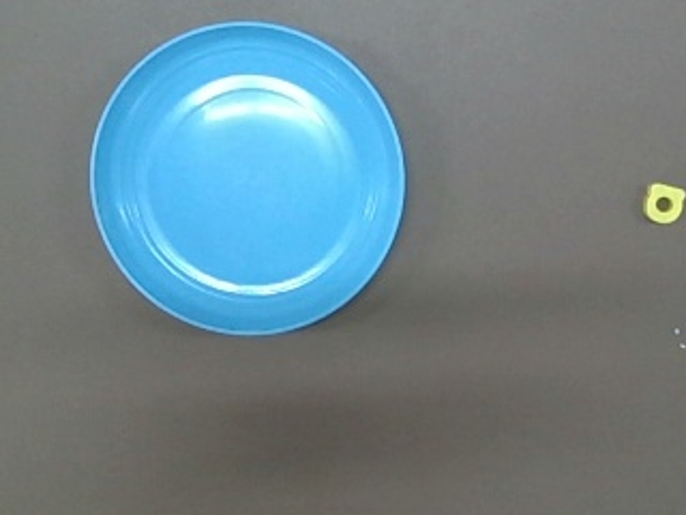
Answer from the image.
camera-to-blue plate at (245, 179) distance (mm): 539
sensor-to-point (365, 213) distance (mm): 536
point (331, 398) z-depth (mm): 570
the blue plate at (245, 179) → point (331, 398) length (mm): 159
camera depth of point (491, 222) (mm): 550
